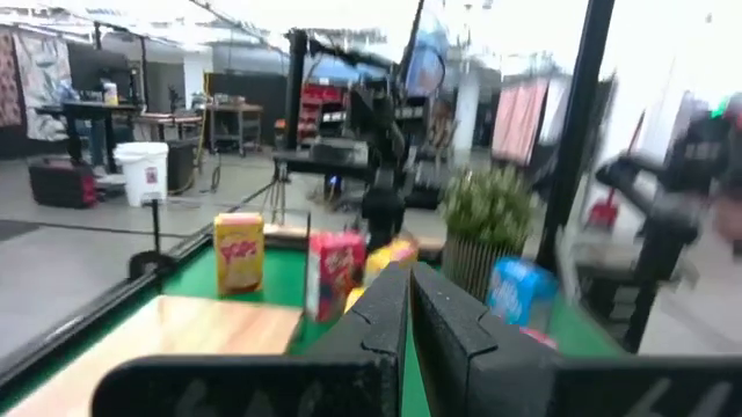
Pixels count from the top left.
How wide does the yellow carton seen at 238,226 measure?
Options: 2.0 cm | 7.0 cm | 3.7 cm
7.0 cm
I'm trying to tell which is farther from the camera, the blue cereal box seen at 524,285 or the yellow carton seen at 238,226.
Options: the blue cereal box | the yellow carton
the yellow carton
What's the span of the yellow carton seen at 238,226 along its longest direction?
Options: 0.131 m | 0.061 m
0.131 m
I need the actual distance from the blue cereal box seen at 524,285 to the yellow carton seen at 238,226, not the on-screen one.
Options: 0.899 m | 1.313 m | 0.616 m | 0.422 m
0.422 m
